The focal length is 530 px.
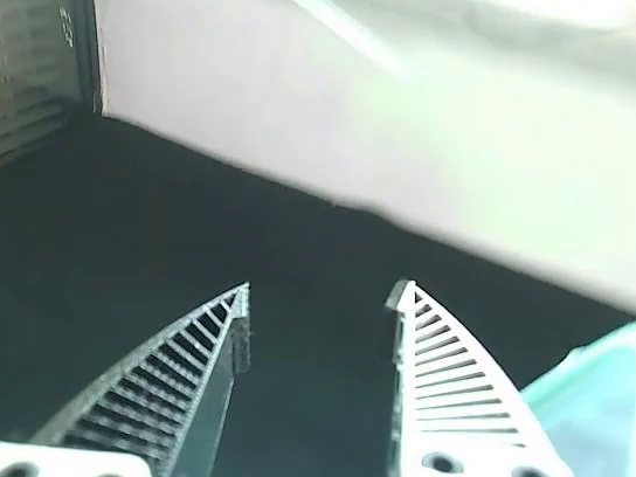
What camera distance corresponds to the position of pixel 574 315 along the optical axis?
1.664ft

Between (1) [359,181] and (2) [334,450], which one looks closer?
(2) [334,450]

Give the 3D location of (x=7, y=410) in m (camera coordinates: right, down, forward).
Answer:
(-0.215, 0.119, 0.363)

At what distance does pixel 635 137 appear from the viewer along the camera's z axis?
48.2 centimetres

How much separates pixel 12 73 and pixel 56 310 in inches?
12.04

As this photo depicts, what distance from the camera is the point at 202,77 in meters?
0.640

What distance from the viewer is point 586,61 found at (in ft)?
1.518

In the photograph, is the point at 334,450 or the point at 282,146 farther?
the point at 282,146

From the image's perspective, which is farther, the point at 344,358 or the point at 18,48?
the point at 18,48

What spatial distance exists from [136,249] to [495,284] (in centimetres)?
34.7

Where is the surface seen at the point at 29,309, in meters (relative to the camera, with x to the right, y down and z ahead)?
(-0.237, 0.058, 0.430)

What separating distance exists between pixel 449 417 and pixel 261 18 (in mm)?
543

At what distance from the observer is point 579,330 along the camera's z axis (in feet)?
1.611

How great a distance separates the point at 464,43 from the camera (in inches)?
19.38

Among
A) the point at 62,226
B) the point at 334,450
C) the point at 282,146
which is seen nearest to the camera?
the point at 334,450

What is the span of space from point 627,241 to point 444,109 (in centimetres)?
22.4

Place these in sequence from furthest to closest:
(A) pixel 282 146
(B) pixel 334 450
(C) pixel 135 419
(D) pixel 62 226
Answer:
(A) pixel 282 146, (D) pixel 62 226, (B) pixel 334 450, (C) pixel 135 419

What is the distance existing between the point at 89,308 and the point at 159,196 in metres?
0.162

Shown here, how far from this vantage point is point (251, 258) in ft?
1.652

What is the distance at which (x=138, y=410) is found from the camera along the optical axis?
9.2 cm

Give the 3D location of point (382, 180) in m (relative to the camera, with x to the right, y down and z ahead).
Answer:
(0.077, -0.069, 0.625)

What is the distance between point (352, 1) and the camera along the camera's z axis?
1.673 ft

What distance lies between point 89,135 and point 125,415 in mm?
621
